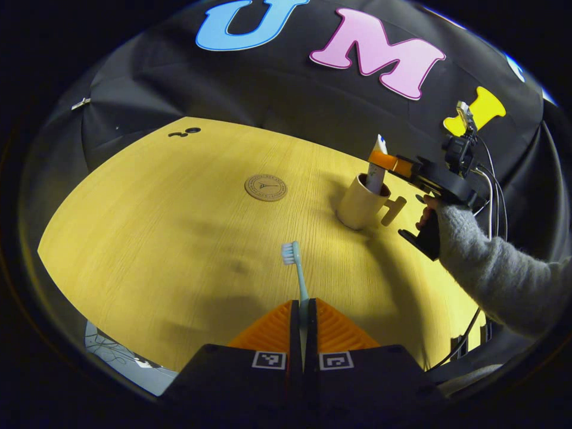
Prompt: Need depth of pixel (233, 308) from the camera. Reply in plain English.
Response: It's roughly 8.8 inches from the lens.

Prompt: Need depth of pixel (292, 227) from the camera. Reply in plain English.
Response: I'd estimate 14.0 inches.

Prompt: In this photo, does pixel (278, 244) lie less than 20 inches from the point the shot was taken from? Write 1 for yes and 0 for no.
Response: 1

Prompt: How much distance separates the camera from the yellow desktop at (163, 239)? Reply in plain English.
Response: Looks like 10.7 inches.

